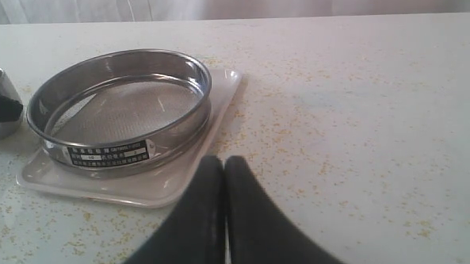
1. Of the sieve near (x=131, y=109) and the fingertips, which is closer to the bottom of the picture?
The fingertips
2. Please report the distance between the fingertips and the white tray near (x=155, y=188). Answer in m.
0.273m
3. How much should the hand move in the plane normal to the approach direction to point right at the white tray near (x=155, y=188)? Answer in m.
0.057m to the left; 0.153m down
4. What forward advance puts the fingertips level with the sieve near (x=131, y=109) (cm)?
35.8cm
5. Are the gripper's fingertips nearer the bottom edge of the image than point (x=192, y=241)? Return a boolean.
False
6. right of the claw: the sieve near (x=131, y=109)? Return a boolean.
False
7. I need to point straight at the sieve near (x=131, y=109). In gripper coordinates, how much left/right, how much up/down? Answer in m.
0.106m to the left; 0.132m down
